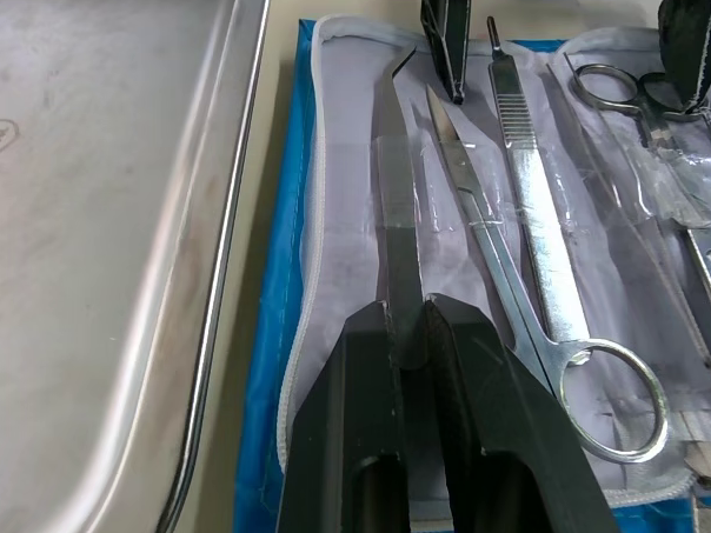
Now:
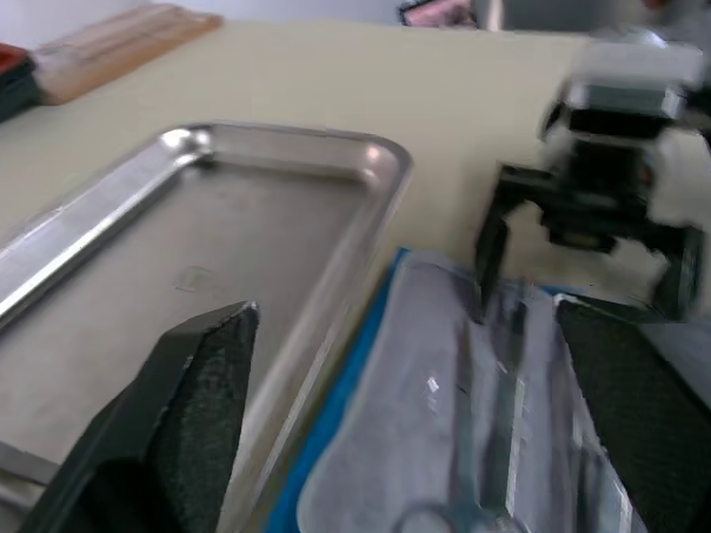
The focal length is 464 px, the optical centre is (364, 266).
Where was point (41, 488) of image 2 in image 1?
out of view
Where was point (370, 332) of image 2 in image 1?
[296, 136]
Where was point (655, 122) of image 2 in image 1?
out of view
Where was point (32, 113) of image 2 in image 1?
out of view
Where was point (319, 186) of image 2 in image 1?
out of view
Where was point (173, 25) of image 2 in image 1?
out of view
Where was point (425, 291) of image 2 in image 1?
[357, 70]
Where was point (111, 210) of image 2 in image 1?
out of view
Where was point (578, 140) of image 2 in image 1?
out of view
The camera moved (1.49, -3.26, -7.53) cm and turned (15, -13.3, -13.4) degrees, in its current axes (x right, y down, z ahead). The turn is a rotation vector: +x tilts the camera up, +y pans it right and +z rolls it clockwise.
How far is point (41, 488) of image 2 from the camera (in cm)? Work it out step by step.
Match in image 1: out of view, so can't triangulate
Depth by eye: about 17.5 cm
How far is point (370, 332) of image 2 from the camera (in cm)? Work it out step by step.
Match in image 1: (296, 136)
Lens distortion: small
With the camera's turn undone = (296, 136) rotated by (-15, 13.3, 13.4) degrees = (421, 261)
Disparity in y = 261 - 332 = -71 px
Pixels from centre = 261 - 266 = -5 px
Depth = (focal length * move down - pixels from centre * move ahead) / disparity = (464 * (-3.26) - (-5) * (-7.53)) / (-71) = (-1512.64 - 37.65) / (-71) = -1550.29 / (-71) = 21.8 cm
